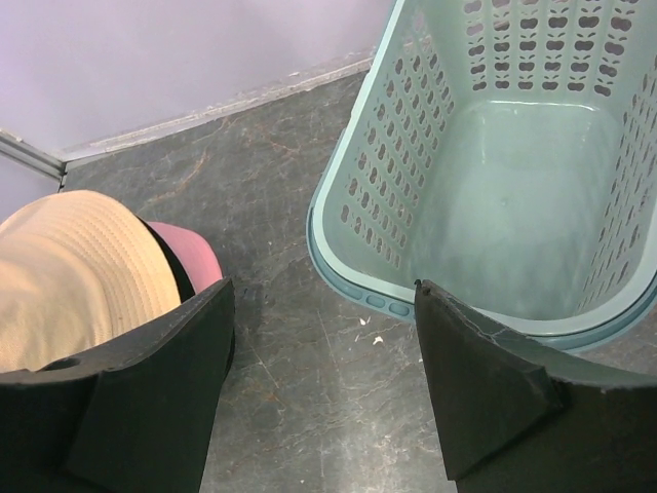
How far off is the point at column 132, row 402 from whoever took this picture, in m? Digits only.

0.072

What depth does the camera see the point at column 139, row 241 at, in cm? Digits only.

33.7

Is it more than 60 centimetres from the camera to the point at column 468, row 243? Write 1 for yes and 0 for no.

0

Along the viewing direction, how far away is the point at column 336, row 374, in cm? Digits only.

40.9

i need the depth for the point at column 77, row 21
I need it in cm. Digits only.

47.8

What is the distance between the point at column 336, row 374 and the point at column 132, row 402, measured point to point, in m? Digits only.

0.355

